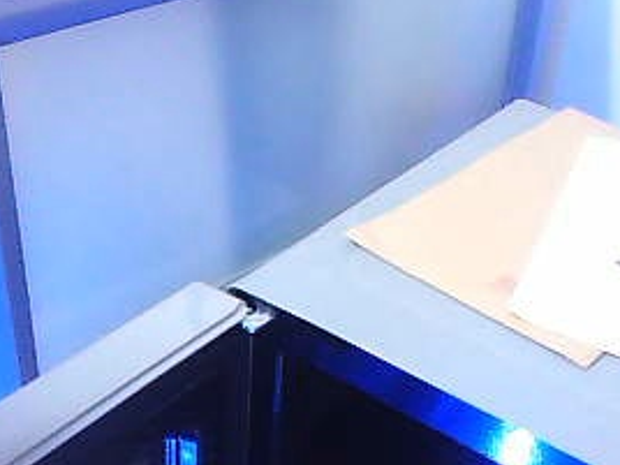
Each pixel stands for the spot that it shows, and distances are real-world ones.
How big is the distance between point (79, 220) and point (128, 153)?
0.05m

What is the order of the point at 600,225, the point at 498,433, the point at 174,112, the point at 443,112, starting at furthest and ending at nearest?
the point at 443,112
the point at 174,112
the point at 600,225
the point at 498,433

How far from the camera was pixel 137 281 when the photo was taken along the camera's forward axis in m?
0.72

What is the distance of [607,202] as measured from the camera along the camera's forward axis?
0.58 metres

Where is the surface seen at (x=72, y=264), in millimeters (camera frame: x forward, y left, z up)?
(669, 142, -20)

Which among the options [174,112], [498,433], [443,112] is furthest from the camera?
[443,112]

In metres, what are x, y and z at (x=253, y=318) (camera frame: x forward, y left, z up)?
(0.491, 0.026, -0.039)

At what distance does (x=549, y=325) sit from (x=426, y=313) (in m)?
0.06

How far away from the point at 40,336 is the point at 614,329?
359 millimetres

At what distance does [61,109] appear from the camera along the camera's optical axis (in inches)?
24.28

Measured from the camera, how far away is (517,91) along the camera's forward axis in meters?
1.00

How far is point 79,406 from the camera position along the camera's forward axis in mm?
428

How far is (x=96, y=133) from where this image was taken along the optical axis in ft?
2.11

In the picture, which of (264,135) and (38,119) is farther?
(264,135)

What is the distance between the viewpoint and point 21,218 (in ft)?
2.04

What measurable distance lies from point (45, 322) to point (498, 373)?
321 mm

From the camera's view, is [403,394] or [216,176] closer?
[403,394]

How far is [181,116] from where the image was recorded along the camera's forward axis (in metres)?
0.69

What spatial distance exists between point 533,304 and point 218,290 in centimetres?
14.9

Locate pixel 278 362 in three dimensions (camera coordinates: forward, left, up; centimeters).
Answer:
(50.9, 1.5, -6.2)

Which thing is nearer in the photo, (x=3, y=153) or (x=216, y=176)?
(x=3, y=153)

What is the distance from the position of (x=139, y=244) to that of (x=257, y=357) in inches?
9.17

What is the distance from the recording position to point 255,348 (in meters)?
0.49
